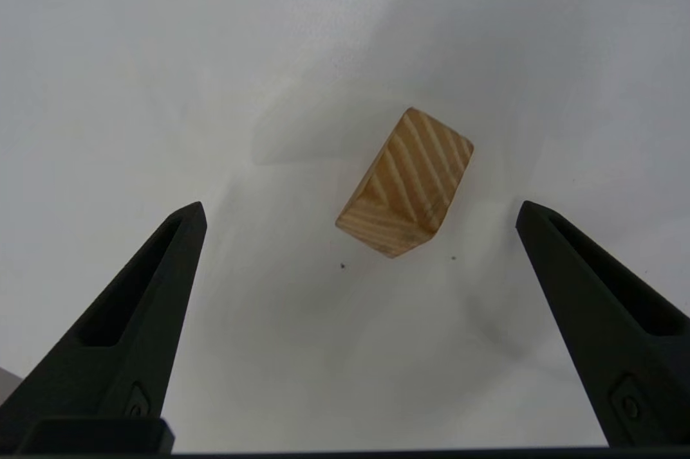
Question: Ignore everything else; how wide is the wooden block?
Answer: roughly 26 mm

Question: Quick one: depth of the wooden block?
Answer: Somewhere near 119 mm.

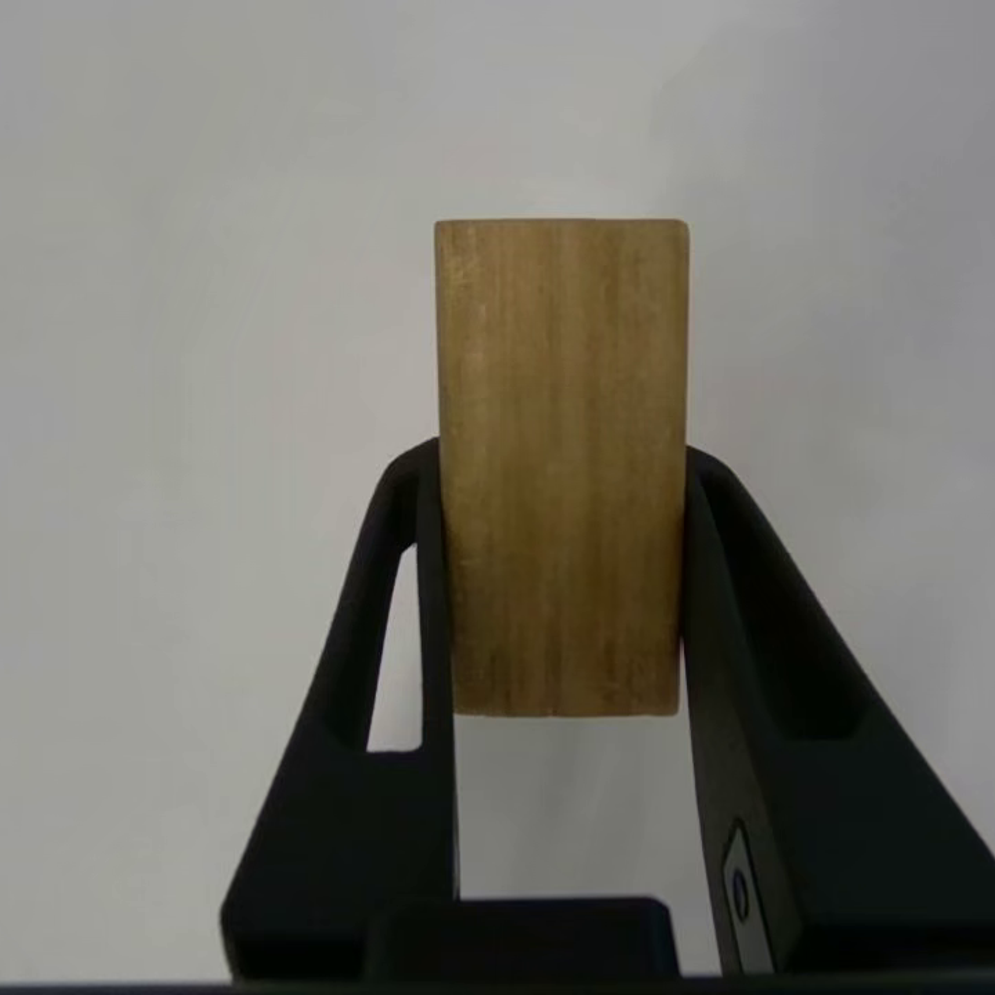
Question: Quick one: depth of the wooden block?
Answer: Somewhere near 100 mm.

